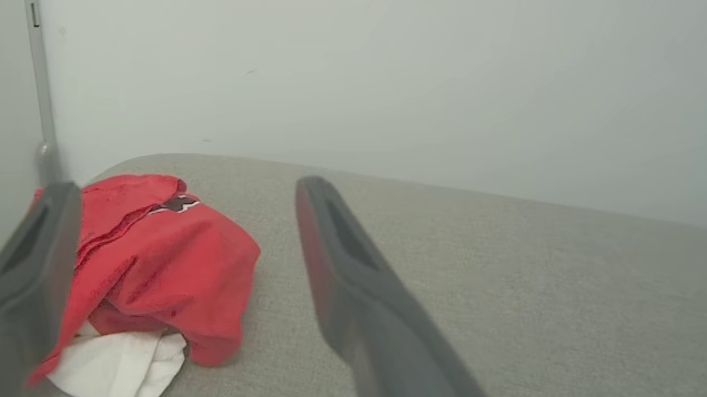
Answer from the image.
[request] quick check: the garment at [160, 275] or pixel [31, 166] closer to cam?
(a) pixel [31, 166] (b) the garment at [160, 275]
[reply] (b) the garment at [160, 275]
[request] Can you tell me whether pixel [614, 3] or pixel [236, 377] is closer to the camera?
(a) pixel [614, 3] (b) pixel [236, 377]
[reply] (b) pixel [236, 377]
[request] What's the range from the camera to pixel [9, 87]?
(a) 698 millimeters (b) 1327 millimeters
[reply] (a) 698 millimeters
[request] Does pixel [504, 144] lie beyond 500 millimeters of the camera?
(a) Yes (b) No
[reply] (a) Yes
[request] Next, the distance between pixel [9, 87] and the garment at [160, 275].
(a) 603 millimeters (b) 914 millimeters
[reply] (a) 603 millimeters
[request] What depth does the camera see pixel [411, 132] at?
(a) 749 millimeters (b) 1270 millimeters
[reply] (a) 749 millimeters
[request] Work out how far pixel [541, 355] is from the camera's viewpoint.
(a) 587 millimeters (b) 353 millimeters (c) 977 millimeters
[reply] (b) 353 millimeters
